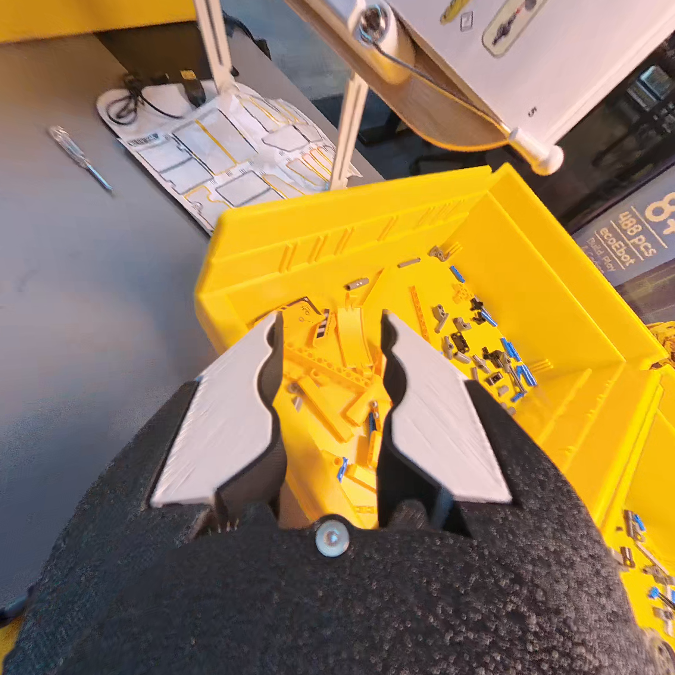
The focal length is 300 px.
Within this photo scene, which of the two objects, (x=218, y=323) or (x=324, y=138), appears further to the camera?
(x=324, y=138)

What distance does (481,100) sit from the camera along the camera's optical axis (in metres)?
0.12

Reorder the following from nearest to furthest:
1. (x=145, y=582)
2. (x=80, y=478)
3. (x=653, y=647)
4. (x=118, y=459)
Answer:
1. (x=145, y=582)
2. (x=118, y=459)
3. (x=80, y=478)
4. (x=653, y=647)

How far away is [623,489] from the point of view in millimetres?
161

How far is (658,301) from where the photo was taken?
0.25 metres

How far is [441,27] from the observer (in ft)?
0.39

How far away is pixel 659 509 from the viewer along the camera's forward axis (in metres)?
0.28

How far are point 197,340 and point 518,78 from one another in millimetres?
214

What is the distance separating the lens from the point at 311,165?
0.29 meters

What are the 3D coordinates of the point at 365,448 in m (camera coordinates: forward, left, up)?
(0.216, -0.020, -0.081)

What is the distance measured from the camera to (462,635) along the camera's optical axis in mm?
41

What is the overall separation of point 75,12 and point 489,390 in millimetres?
496

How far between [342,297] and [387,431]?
201 mm

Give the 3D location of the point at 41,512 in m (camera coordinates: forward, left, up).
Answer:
(0.145, 0.145, -0.086)

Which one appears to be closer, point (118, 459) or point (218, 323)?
point (118, 459)

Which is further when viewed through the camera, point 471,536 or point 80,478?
point 80,478

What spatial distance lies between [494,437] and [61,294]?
0.804 ft

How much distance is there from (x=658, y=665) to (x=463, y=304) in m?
0.32

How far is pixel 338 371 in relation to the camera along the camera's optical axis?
0.741 ft

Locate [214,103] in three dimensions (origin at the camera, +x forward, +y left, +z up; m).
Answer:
(0.279, 0.113, 0.213)

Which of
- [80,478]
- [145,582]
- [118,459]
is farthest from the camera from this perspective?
[80,478]

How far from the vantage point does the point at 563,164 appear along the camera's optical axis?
2811 millimetres
